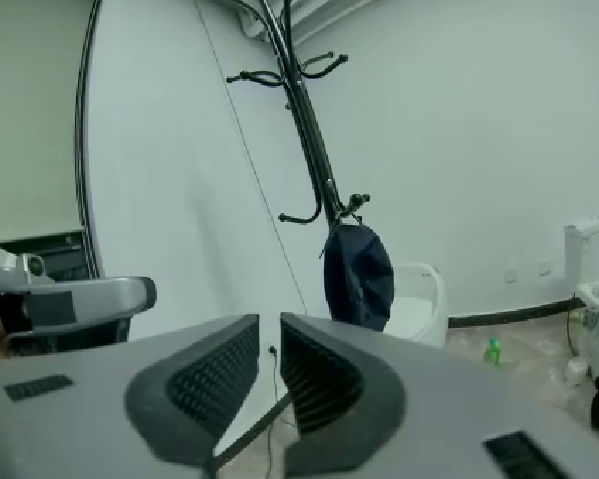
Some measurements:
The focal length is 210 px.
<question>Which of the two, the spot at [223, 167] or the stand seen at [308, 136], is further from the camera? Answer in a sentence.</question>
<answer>It's the spot at [223, 167].</answer>
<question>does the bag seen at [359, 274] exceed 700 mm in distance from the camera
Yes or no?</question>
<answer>No.</answer>
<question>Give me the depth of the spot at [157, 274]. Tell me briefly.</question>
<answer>About 644 mm from the camera.</answer>
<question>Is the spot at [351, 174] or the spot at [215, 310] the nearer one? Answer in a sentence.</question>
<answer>The spot at [215, 310] is the nearer one.</answer>
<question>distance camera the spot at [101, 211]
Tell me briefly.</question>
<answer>Somewhere near 496 mm.</answer>
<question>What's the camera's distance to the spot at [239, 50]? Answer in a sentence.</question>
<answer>That's 1119 mm.</answer>
